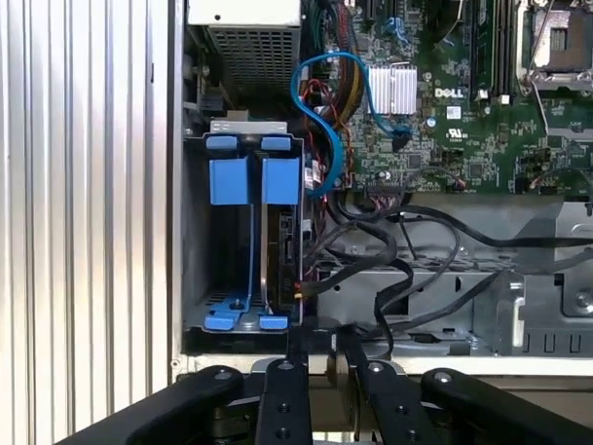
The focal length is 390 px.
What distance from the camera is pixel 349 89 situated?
29.2 cm

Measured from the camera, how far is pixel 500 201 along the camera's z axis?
375 mm

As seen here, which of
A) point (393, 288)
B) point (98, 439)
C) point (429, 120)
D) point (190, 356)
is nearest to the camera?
point (98, 439)

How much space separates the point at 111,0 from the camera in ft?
1.21

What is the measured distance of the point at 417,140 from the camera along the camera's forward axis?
0.36 meters

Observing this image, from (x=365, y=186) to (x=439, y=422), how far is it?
26.7cm

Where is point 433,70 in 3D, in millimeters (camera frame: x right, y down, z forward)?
(126, -140, 356)

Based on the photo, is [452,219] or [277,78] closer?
[277,78]

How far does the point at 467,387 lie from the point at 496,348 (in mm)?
167

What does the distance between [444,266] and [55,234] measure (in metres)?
0.35

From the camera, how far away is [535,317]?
285 millimetres

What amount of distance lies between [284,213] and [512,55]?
0.926 ft

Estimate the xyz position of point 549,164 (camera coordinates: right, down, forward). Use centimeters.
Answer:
(23.7, -5.5, 36.2)

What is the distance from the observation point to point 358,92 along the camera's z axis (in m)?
0.29

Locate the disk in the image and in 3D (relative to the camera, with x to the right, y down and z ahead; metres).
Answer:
[281, 248], at (-0.009, 0.016, 0.228)

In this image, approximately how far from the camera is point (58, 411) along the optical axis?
0.37 m

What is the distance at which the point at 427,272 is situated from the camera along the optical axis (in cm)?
28.6

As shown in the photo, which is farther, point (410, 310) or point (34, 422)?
point (34, 422)
